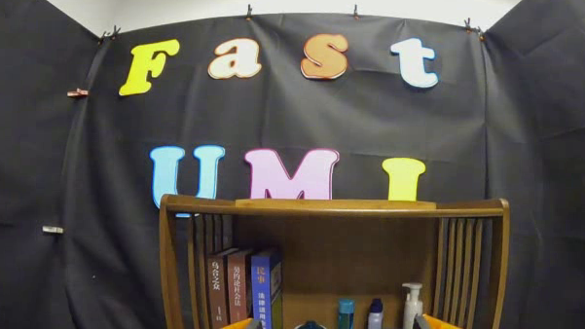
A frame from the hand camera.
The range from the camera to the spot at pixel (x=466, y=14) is 118 centimetres.
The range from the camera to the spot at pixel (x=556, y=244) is 66 centimetres.
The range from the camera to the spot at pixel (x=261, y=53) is 120 centimetres.
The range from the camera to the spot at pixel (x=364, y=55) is 116 centimetres.
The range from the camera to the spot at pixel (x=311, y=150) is 110 centimetres.
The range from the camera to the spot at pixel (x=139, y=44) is 127 centimetres.
